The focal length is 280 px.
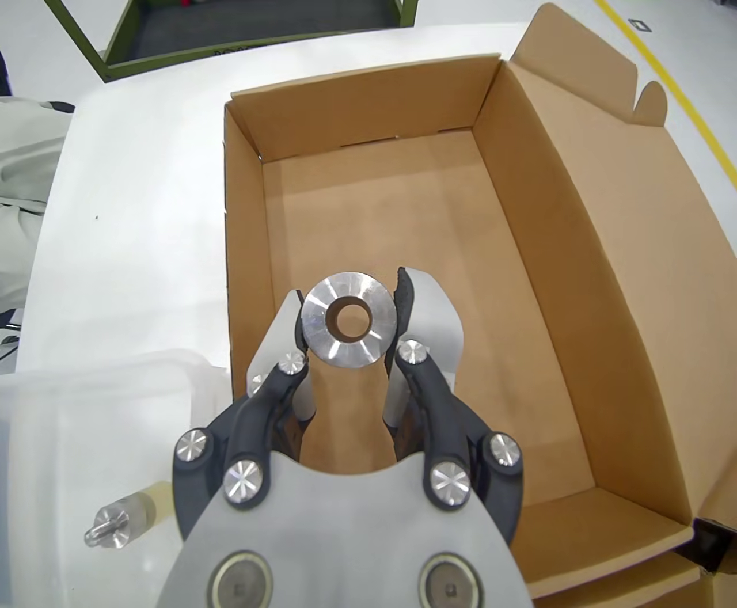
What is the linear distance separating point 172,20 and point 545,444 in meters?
1.07

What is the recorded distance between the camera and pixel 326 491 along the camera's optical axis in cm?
5.6

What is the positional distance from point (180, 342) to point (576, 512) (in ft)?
0.97

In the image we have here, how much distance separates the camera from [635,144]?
246 mm

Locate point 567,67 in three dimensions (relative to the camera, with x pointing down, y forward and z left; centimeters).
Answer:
(-19.0, 21.4, -17.4)

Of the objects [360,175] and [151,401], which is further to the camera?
[360,175]

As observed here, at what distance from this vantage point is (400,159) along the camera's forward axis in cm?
25.3

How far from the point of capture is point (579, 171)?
0.562ft

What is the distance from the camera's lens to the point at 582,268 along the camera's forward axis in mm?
165

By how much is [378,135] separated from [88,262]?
0.944 feet

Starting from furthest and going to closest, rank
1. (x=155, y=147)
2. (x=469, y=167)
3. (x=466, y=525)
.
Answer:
(x=155, y=147) > (x=469, y=167) > (x=466, y=525)

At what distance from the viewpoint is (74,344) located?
0.22m

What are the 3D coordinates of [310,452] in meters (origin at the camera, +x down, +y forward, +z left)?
(0.109, 0.186, 0.035)

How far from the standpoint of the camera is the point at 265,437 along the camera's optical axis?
6.6 centimetres

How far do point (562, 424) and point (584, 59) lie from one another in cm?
30.0

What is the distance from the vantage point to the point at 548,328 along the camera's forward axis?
20.0 cm

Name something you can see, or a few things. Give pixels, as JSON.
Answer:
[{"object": "shiny metal ring", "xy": [372, 342]}]
